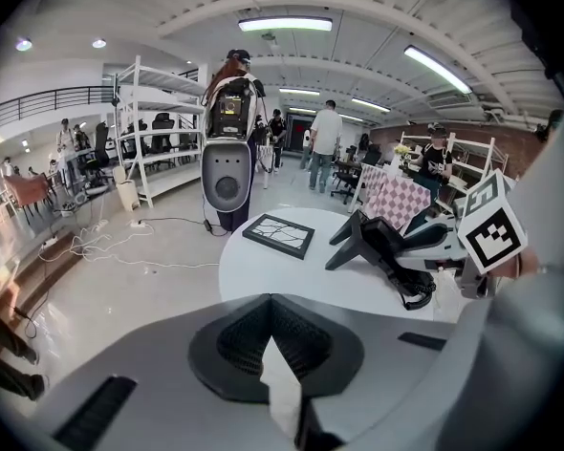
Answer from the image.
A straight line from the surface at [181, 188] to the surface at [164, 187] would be 0.48 m long.
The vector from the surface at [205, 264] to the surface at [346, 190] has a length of 3.09 m.
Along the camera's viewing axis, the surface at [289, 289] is 0.23 m out.
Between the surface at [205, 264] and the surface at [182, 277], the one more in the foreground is the surface at [182, 277].
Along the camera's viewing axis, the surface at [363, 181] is 1.77 m out.
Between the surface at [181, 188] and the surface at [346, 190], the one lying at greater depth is the surface at [346, 190].
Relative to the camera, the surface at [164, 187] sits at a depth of 1.65 m.
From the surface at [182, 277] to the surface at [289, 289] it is 0.99 m.
